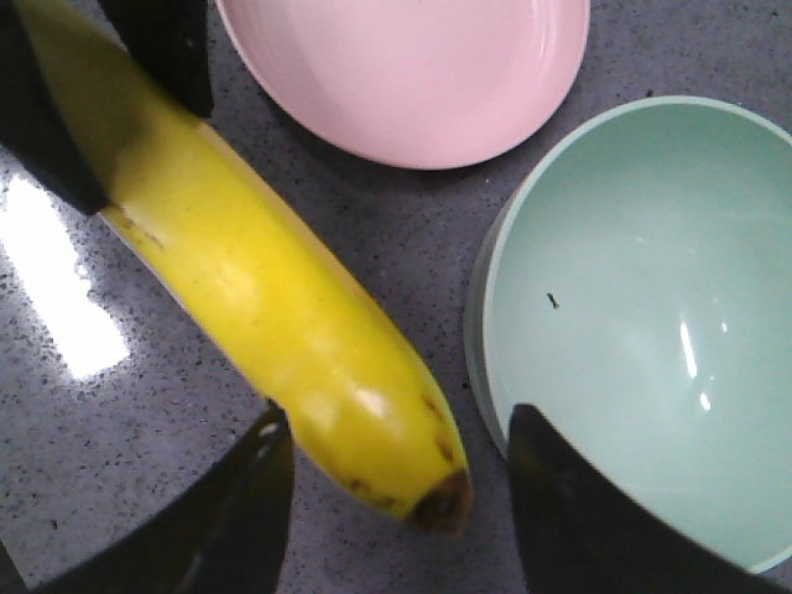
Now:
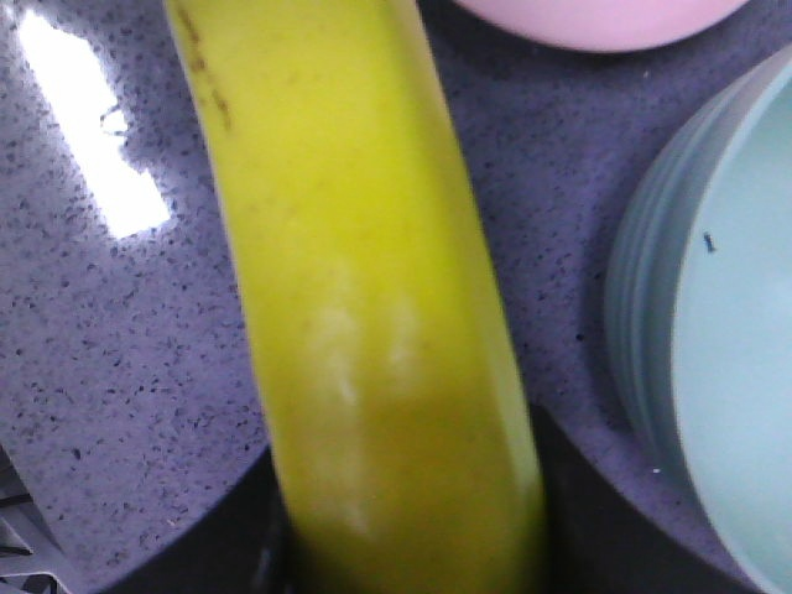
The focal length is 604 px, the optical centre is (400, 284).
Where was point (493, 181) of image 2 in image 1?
[380, 269]
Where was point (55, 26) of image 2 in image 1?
[36, 186]
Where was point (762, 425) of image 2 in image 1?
[620, 441]
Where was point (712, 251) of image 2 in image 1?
[556, 306]
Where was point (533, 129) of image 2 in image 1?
[407, 228]
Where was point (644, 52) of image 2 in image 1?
[483, 167]
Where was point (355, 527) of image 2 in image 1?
on the gripper
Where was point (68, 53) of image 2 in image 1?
[44, 205]
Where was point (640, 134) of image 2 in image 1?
[489, 225]
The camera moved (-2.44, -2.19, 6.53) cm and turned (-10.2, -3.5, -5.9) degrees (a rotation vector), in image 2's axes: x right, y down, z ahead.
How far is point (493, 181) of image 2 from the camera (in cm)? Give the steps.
Same point in image 1: (380, 269)
Lens distortion: small
Without the rotation = (380, 269) rotated by (10.2, 3.5, 5.9) degrees = (424, 160)
Shift in x = 424 - 493 = -69 px
Pixels from centre = 424 - 400 = 24 px
Depth = (focal length * move right - pixels from centre * move ahead) / shift = (604 * (-2.44) - 24 * 6.53) / (-69) = (-1473.76 - 156.72) / (-69) = -1630.48 / (-69) = 23.6 cm
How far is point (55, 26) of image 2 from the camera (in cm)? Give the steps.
Same point in image 1: (36, 186)
Lens distortion: small
Without the rotation = (36, 186) rotated by (10.2, 3.5, 5.9) degrees = (85, 40)
Shift in x = 85 - 55 = 30 px
Pixels from centre = 85 - 400 = -315 px
Depth = (focal length * move right - pixels from centre * move ahead) / shift = (604 * (-2.44) - (-315) * 6.53) / 30 = (-1473.76 - (-2056.95)) / 30 = 583.19 / 30 = 19.4 cm
